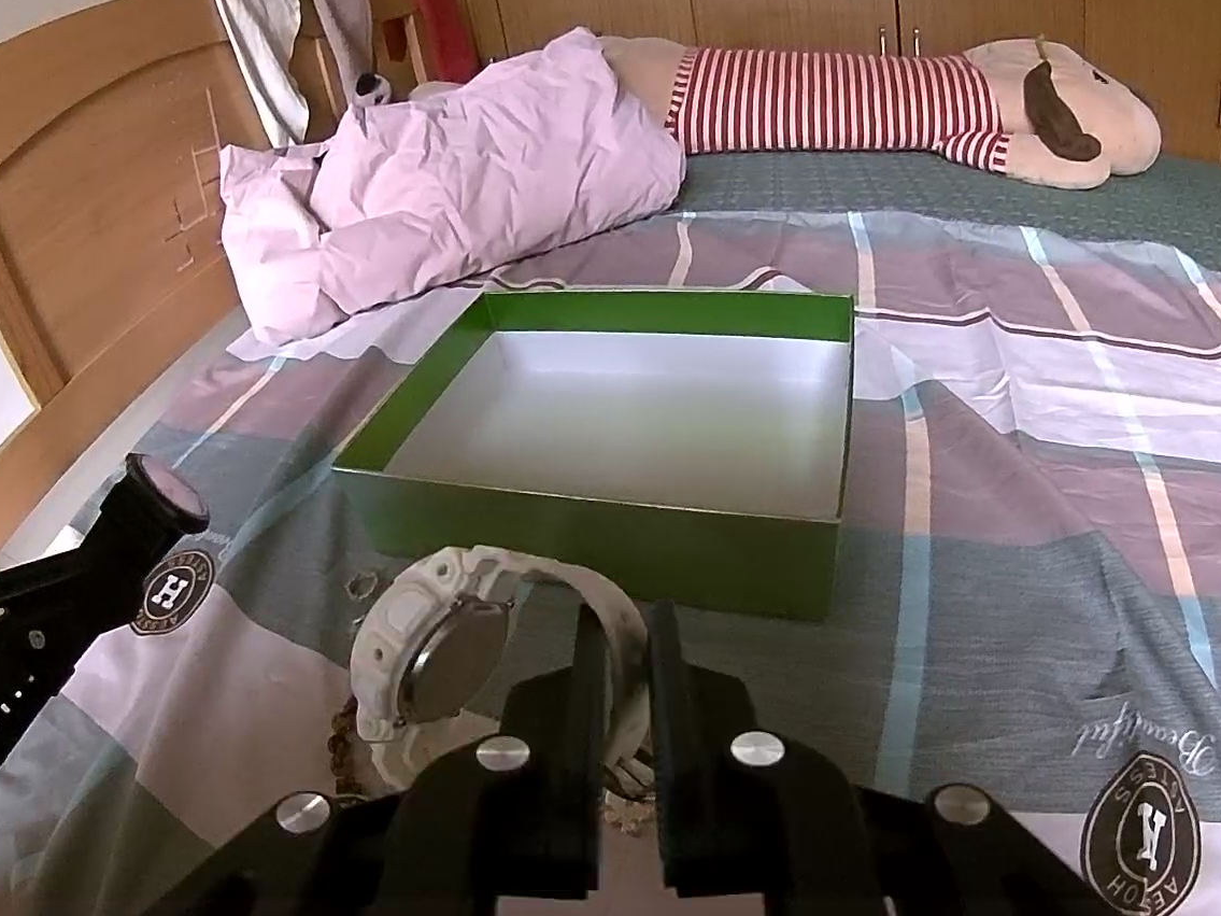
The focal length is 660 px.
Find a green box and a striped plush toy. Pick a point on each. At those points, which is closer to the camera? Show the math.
Green box: at (661, 440), depth ≈ 42.8 cm
Striped plush toy: at (1025, 110), depth ≈ 74.4 cm
Comparison: 42.8 < 74.4
Closer to the camera: green box
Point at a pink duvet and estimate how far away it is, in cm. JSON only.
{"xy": [529, 158], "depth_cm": 67.4}
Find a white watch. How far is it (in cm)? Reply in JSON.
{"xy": [427, 645], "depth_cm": 11.8}
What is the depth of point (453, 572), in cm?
12.3
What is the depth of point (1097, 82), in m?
0.71
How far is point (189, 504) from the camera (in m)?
0.16
